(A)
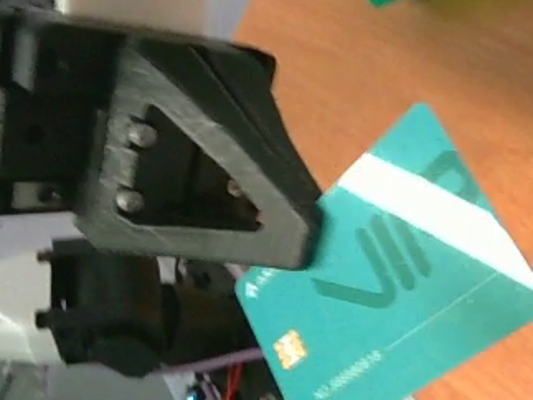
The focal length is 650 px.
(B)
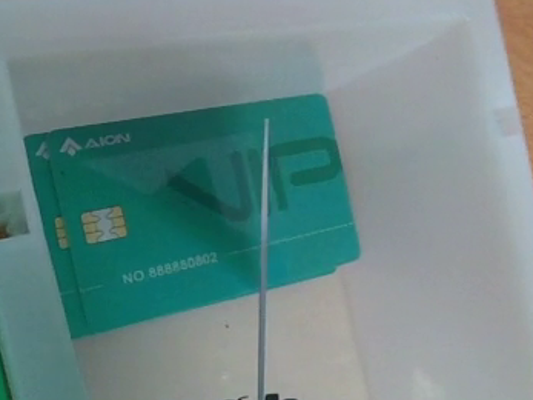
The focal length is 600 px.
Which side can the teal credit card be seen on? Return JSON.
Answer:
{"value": "left"}
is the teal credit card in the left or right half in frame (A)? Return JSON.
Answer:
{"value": "right"}
